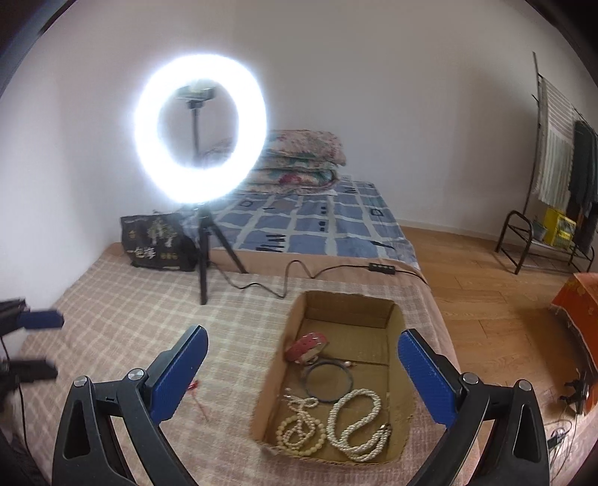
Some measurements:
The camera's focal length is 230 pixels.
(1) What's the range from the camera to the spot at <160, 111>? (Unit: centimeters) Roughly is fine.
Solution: Its depth is about 30 cm.
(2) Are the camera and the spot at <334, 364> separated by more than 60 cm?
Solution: no
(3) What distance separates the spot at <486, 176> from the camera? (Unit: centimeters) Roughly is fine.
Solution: Around 127 cm.
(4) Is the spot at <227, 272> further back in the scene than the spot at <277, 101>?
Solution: no
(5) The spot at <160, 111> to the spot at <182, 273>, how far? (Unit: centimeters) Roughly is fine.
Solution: About 38 cm apart.
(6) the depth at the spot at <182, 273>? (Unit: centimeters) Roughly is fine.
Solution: Approximately 53 cm.
